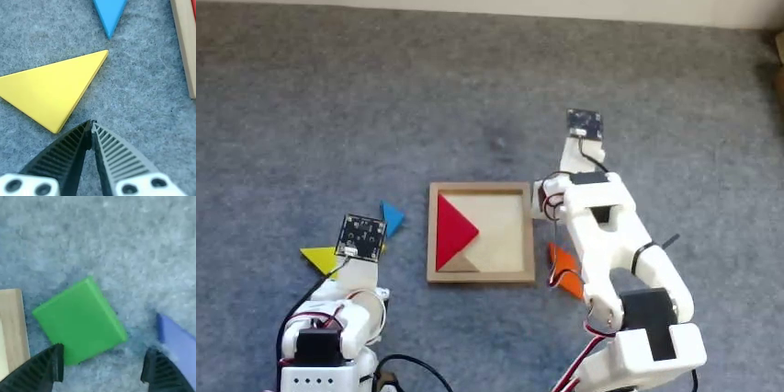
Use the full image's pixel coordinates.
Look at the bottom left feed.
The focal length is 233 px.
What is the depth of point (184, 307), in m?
0.118
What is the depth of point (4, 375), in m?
0.129
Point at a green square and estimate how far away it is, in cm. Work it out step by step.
Location: (79, 318)
Edge pixels: (61, 293), (98, 354)
Span in the image = sqrt((98 - 61)**2 + (354 - 293)**2) = 71 px
Real span ~ 3.5 cm
Distance = focal length * real span / span in the image = 233 * 3.5 / 71 = 11.5 cm
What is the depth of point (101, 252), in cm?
11.8
